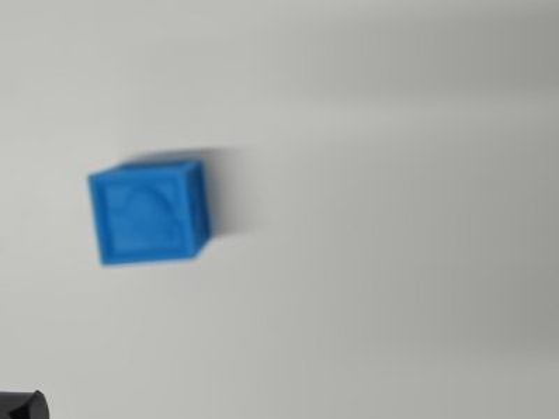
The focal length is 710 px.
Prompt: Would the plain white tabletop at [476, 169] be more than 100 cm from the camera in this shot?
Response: no

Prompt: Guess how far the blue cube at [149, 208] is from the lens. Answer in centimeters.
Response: Roughly 41.4 cm from the viewpoint.

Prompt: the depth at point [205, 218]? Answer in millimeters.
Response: It's 452 mm away.

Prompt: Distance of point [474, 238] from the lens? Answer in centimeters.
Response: Approximately 45.0 cm.

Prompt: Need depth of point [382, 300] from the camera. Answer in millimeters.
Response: About 462 mm from the camera.

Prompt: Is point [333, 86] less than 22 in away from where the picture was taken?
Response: yes

